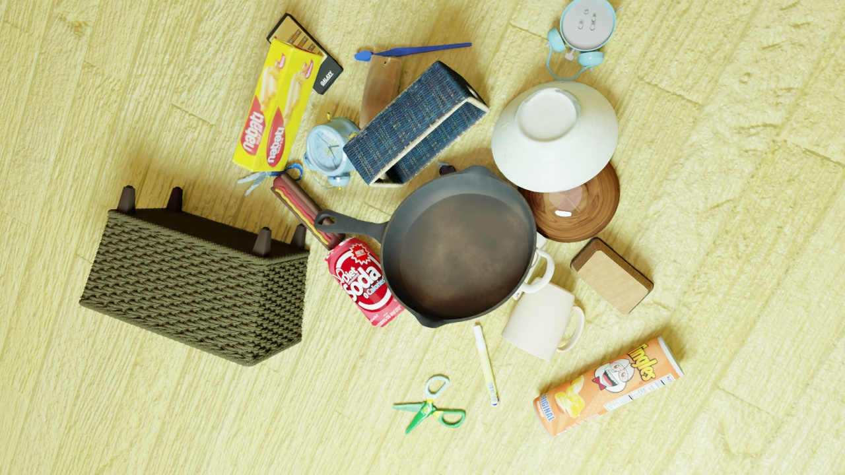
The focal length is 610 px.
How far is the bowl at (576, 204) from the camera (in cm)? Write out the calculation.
Opposite edges: (532, 214), (620, 190)
Real span across the line of sight ≈ 13.0 cm
Span in pixels = √((620 - 532)² + (214 - 190)²) = 91 px
Depth = focal length × real span / span in pixels = 610 × 13.0 / 91 = 87.1 cm
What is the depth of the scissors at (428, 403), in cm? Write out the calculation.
Opposite edges: (392, 407), (449, 379)
Real span across the line of sight ≈ 10.5 cm
Span in pixels = √((449 - 392)² + (407 - 379)²) = 64 px
Depth = focal length × real span / span in pixels = 610 × 10.5 / 64 = 100.1 cm
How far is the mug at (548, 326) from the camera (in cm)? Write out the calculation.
Opposite edges: (561, 287), (528, 353)
Real span across the line of sight ≈ 10.9 cm
Span in pixels = √((561 - 528)² + (353 - 287)²) = 74 px
Depth = focal length × real span / span in pixels = 610 × 10.9 / 74 = 89.9 cm
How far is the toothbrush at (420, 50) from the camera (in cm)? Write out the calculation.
Opposite edges: (353, 56), (471, 46)
Real span across the line of sight ≈ 18.1 cm
Span in pixels = √((471 - 353)² + (56 - 46)²) = 118 px
Depth = focal length × real span / span in pixels = 610 × 18.1 / 118 = 93.6 cm
